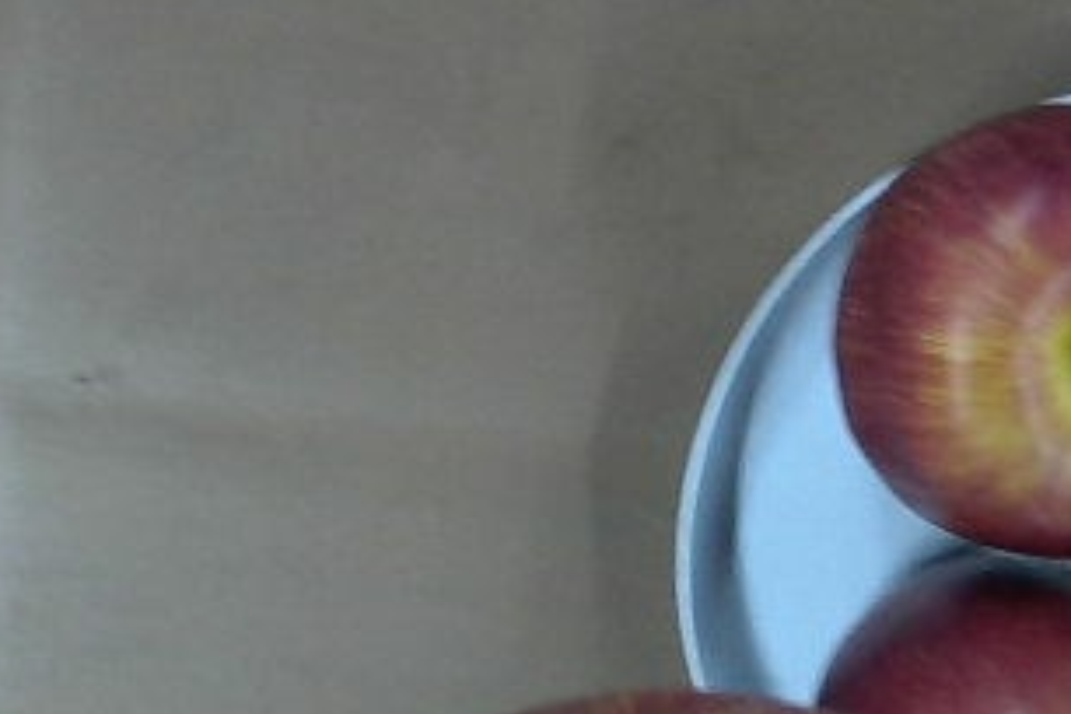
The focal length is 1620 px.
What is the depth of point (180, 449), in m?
0.33
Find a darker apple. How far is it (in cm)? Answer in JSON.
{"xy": [1062, 334], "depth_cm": 25.7}
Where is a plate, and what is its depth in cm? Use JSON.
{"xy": [799, 537], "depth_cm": 32.8}
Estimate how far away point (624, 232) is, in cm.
32.4
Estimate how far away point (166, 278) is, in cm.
32.2
